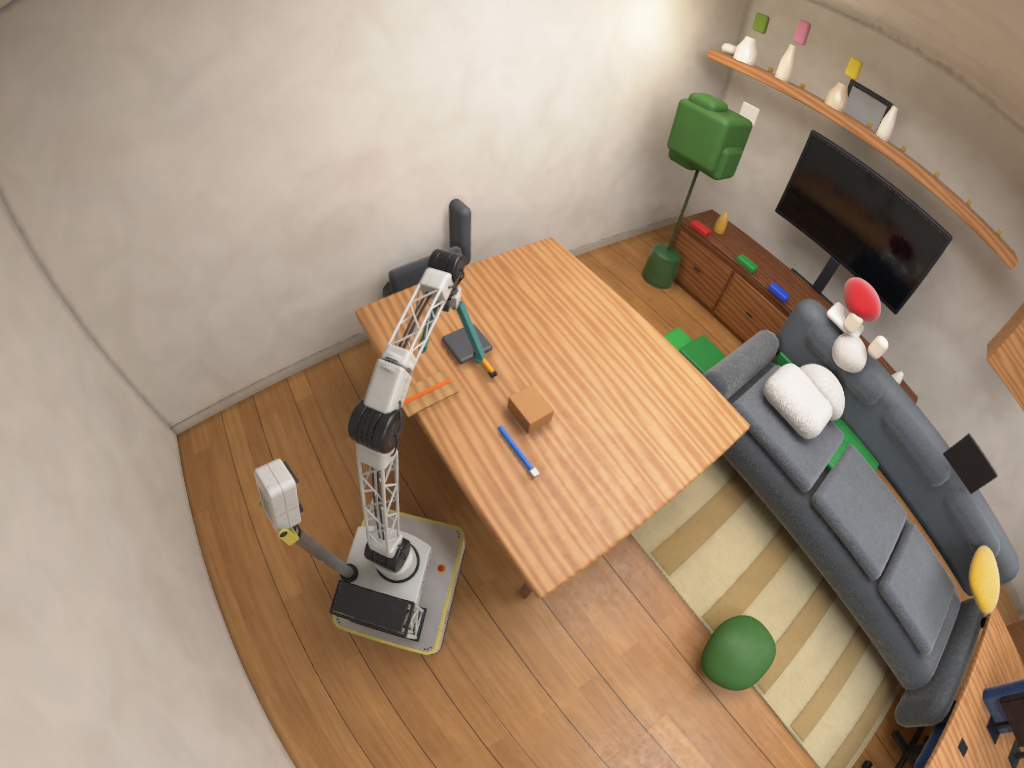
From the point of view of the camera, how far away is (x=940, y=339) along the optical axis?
7.513 feet

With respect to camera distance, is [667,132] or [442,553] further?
[667,132]

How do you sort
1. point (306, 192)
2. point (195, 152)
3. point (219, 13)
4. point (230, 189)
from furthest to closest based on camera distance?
point (306, 192) → point (230, 189) → point (195, 152) → point (219, 13)

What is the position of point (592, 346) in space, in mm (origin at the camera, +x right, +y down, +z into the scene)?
(407, -190, 2126)

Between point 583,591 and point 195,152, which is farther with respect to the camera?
point 583,591

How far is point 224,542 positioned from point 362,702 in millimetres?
1233

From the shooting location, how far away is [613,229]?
3798 mm

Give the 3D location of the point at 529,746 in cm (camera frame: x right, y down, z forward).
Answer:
(8.7, 180.2, 158.3)

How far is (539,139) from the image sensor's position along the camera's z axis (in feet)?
8.35

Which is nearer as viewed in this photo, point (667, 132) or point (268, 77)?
point (268, 77)

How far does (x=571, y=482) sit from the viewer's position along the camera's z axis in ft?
5.54

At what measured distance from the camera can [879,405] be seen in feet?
6.41

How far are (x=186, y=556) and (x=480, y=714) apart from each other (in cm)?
179.6

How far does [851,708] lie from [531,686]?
7.147ft

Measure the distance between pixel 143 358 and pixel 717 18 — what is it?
485.8cm

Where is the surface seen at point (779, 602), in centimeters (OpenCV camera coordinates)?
(164.6, 134.5, 202.5)

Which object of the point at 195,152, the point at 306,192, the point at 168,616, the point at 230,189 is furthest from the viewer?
the point at 306,192

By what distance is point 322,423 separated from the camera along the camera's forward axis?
8.442 ft

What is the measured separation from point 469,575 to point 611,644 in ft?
2.80

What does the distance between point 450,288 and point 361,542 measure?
4.131ft

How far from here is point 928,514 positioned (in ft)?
5.76

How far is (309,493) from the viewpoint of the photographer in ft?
7.52

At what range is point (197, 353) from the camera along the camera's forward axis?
2.14 m
